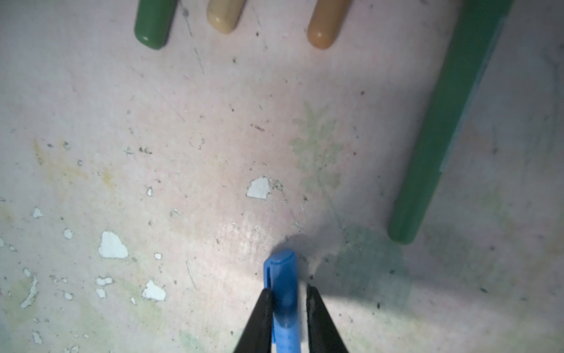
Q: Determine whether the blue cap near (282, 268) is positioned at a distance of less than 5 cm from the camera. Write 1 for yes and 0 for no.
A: 0
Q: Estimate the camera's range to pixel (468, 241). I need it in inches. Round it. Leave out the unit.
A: 3
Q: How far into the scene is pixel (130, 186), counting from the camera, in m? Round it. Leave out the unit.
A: 0.11
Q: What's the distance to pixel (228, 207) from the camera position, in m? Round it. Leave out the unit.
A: 0.10
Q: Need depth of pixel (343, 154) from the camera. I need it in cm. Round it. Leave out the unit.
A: 8
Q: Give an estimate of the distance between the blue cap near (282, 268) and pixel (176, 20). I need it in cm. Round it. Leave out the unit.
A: 11
